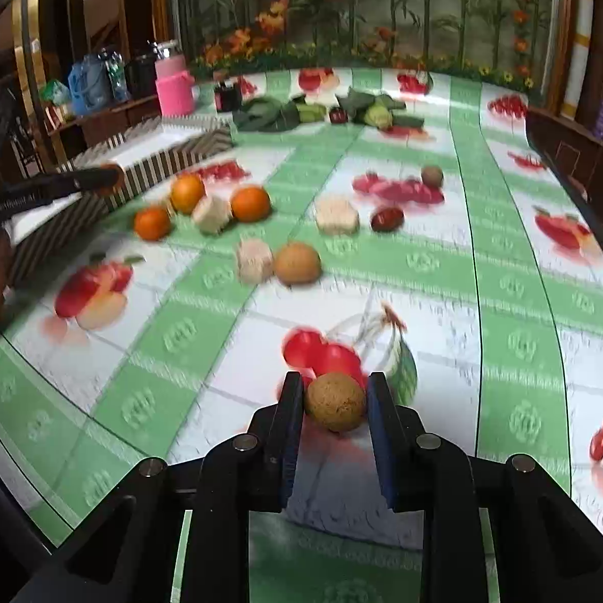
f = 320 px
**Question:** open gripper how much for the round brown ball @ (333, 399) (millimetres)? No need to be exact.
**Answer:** Just about 25 mm.

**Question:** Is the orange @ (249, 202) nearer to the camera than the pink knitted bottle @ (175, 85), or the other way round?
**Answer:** It's the orange.

